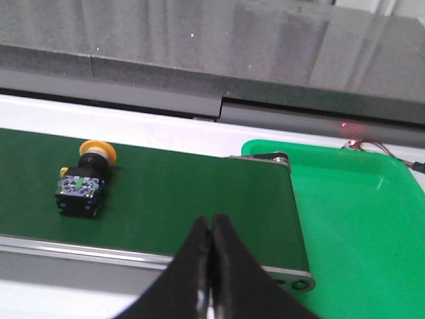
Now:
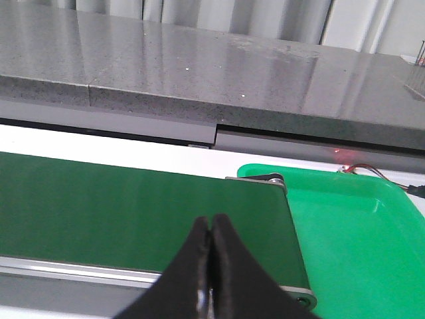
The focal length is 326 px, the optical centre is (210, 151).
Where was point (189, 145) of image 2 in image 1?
[194, 118]
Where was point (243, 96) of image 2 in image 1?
[250, 66]
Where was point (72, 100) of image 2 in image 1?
[75, 71]
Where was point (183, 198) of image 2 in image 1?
[188, 178]
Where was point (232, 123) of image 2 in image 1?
[237, 96]
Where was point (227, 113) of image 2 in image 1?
[233, 85]
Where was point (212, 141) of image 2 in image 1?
[217, 114]
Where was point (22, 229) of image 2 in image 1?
[31, 210]
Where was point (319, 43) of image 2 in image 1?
[332, 3]
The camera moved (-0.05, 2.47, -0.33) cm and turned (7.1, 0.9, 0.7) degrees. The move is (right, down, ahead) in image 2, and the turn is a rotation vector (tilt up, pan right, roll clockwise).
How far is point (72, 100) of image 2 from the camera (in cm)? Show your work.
Same point in image 1: (75, 71)
Lens distortion: small
Without the rotation = (75, 71) rotated by (-7.1, -0.9, -0.7) degrees = (71, 114)
Disparity in y = 114 − 100 = 14 px
Pixels from centre = 114 − 151 = -37 px
Depth = (focal length × move down − pixels from centre × move ahead) ÷ disparity = (326 × 2.47 − (-37) × (-0.33)) ÷ 14 = (805.22 − 12.21) ÷ 14 = 793.01 ÷ 14 = 56.6 cm
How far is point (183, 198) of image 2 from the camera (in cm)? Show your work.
Same point in image 1: (188, 178)
Lens distortion: small
Without the rotation = (188, 178) rotated by (-7.1, -0.9, -0.7) degrees = (183, 220)
Disparity in y = 220 − 198 = 22 px
Pixels from centre = 220 − 151 = 69 px
Depth = (focal length × move down − pixels from centre × move ahead) ÷ disparity = (326 × 2.47 − 69 × (-0.33)) ÷ 22 = (805.22 − (-22.77)) ÷ 22 = 827.99 ÷ 22 = 37.6 cm
